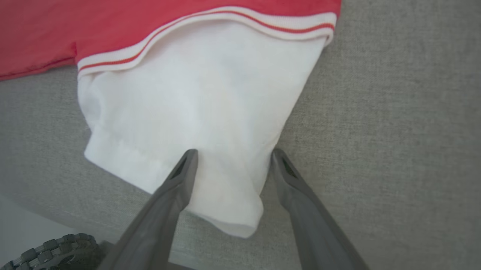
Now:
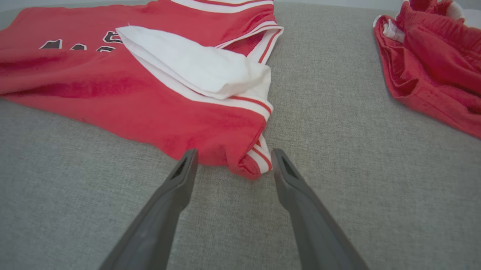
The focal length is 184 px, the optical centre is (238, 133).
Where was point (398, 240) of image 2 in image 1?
out of view
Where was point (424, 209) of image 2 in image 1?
out of view
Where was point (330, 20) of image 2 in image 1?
out of view
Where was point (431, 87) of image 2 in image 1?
out of view
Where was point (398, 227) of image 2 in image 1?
out of view
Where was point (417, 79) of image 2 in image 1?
out of view
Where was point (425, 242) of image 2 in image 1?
out of view
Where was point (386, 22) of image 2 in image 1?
out of view
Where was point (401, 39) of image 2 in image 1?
out of view
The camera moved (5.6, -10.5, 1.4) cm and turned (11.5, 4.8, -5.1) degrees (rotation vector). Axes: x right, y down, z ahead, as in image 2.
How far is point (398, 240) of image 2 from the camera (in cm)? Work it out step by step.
Match in image 1: out of view, so can't triangulate
Depth ~ 10.1 cm
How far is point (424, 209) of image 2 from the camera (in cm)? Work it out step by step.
Match in image 1: out of view, so can't triangulate
Depth ~ 10.7 cm
